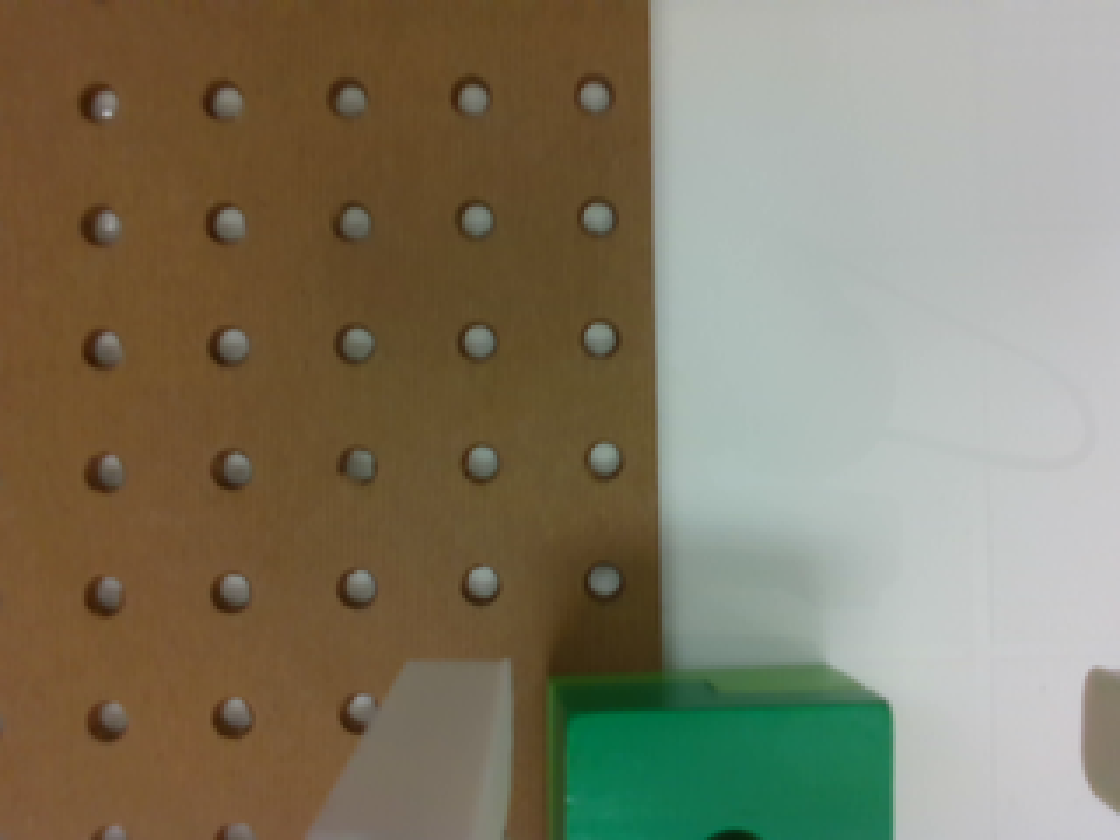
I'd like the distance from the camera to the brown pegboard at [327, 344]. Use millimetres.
221 mm
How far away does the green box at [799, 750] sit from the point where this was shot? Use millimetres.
192 mm
